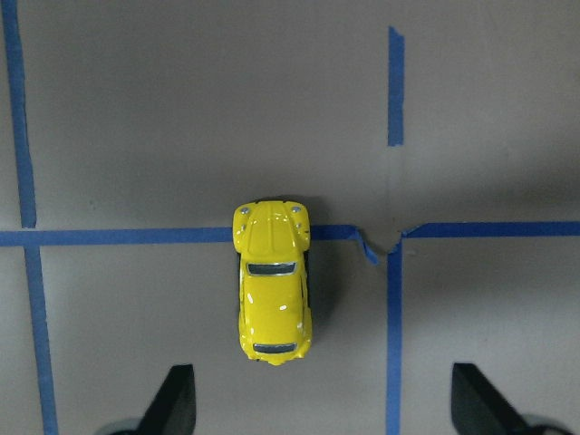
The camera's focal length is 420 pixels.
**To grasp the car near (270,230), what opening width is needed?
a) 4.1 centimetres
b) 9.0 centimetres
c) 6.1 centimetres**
a

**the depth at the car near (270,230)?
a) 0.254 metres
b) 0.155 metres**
a

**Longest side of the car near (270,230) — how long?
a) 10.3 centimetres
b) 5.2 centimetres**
a

